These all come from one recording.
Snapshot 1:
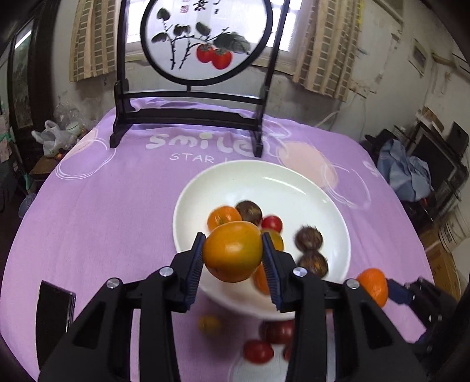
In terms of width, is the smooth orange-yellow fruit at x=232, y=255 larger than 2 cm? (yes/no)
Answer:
yes
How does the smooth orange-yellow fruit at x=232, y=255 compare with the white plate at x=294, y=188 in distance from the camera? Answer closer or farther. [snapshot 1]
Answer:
closer
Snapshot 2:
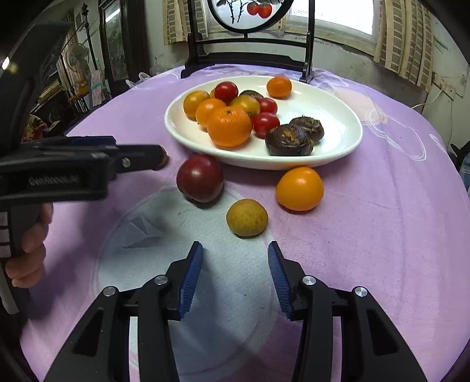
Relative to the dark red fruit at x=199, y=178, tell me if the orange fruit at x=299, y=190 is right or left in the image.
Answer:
right
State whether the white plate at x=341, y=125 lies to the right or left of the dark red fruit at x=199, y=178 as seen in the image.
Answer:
right
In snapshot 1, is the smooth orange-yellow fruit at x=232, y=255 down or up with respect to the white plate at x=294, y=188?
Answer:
down
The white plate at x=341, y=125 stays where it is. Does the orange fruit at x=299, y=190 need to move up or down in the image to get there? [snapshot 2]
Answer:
up
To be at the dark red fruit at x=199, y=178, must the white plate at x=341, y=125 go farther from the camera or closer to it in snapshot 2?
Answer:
closer
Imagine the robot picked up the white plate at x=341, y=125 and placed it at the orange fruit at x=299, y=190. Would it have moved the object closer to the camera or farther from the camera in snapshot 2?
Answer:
closer
